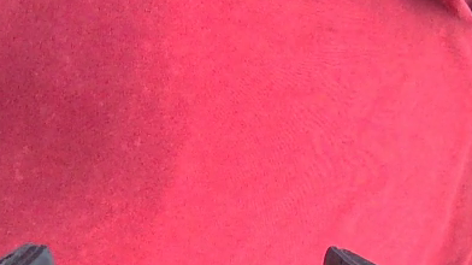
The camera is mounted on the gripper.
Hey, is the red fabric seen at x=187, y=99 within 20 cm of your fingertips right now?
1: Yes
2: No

1

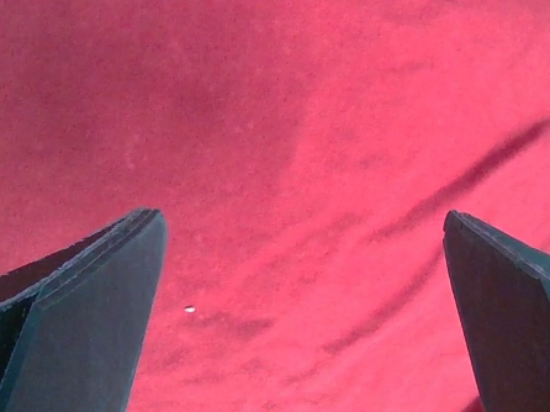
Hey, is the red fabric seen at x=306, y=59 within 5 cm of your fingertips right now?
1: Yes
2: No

2

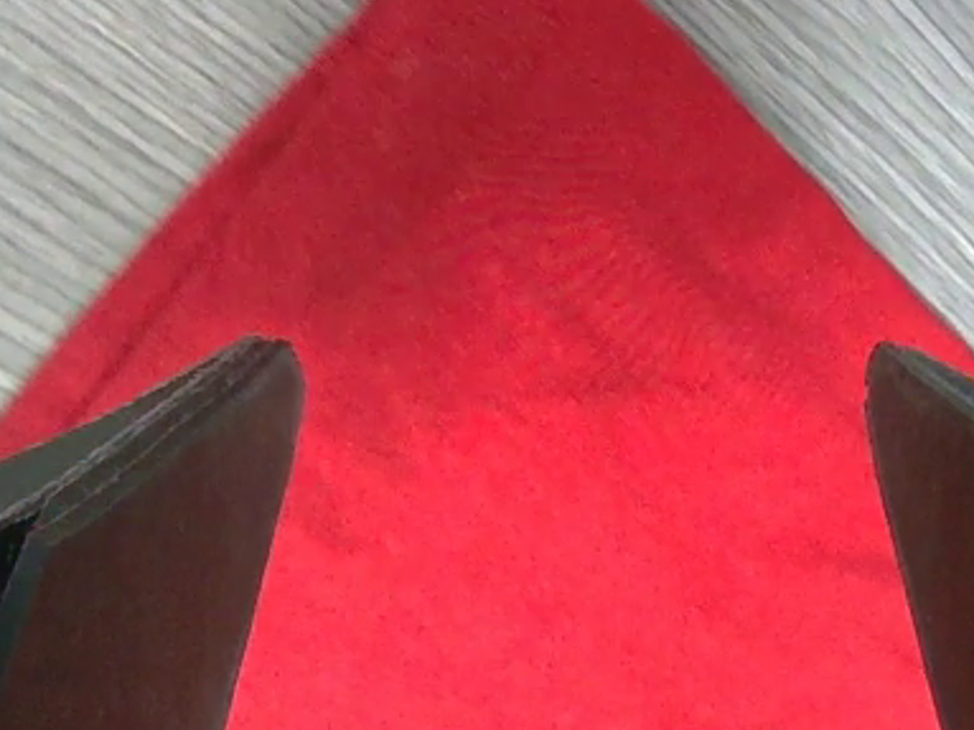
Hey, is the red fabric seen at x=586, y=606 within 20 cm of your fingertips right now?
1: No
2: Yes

2

